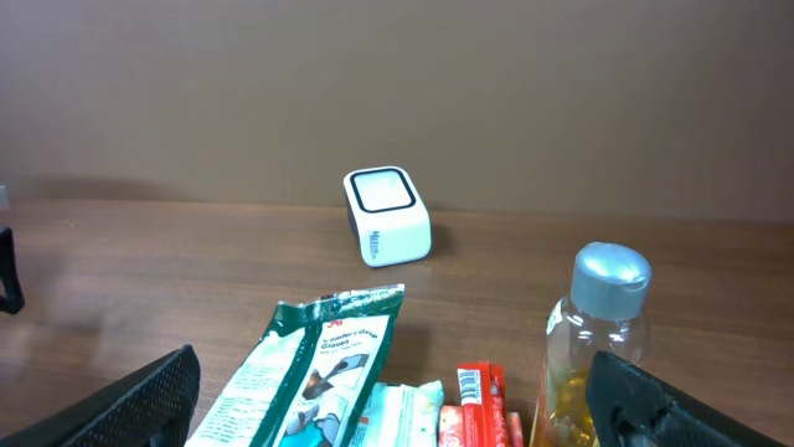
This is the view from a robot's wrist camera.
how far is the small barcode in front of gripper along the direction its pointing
147 mm
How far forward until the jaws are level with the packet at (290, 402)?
140 mm
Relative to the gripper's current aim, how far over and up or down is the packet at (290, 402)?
left by 76 mm; down by 171 mm
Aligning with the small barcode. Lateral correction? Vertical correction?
right by 53 mm; down by 149 mm
